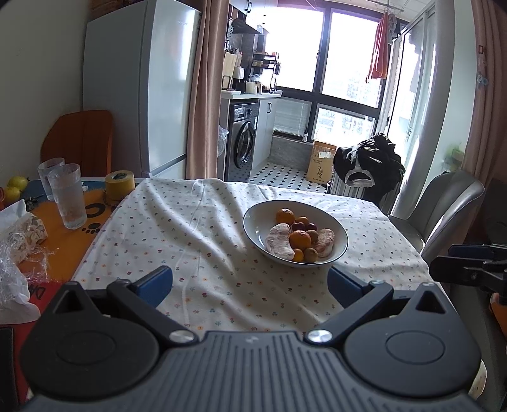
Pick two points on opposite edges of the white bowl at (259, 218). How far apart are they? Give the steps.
Physical size ≈ 20.2 cm
Edge pixels: (243, 218), (346, 249)
Apparent size = √((346 - 243)² + (249 - 218)²) = 108 px
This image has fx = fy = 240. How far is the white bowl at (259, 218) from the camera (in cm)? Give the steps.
Distance = focal length × physical size / apparent size = 240 × 20.2 / 108 = 44.9 cm
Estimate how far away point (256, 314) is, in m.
0.309
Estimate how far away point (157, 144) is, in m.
1.034
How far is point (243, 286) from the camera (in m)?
0.347
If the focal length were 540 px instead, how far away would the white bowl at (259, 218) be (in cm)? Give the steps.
Distance = focal length × physical size / apparent size = 540 × 20.2 / 108 = 101.0 cm
